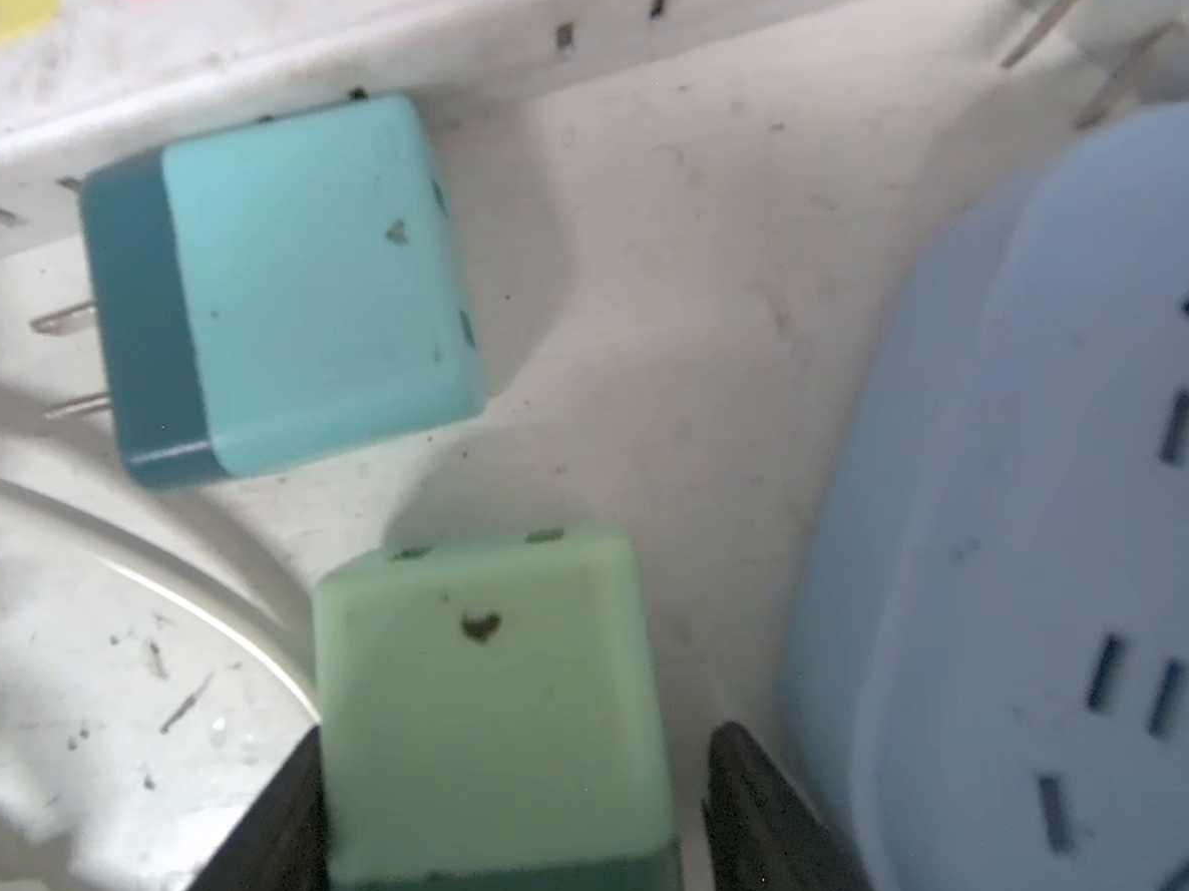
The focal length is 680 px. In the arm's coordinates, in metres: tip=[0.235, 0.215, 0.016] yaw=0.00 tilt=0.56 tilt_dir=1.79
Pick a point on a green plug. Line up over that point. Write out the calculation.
Green plug: pixel (484, 687)
Where the gripper would land: (520, 758)
Error right in the picture ≈ -0.001 m
Error up in the picture ≈ 0.017 m
Picture right, in the arm's axes = (cos(yaw), sin(yaw)) = (cos(0.00), sin(0.00)) = (1.000, 0.000)
Picture up, in the arm's axes = (-sin(yaw), cos(yaw)) = (0.000, 1.000)
Move = error right × picture right + error up × picture up = -0.001 × (1.000, 0.000) + 0.017 × (0.000, 1.000) = (-0.001, 0.017) m
New position = tip + move = (0.235, 0.215) + (-0.001, 0.017) = (0.234, 0.232) m
Length of the move = √((-0.001)² + 0.017²) = 0.017 m
Lined up to begin with (within 0.02 m)? 0.017 < 0.02, so yes
